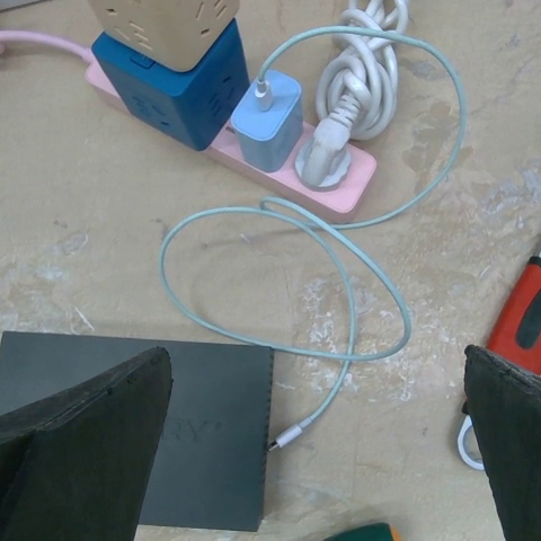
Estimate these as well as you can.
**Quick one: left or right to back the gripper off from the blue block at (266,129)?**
Right.

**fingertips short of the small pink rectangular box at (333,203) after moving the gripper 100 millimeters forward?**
Yep.

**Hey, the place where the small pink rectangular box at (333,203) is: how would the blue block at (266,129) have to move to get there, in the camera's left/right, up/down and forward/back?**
Right by 37 millimeters, down by 35 millimeters and forward by 35 millimeters.

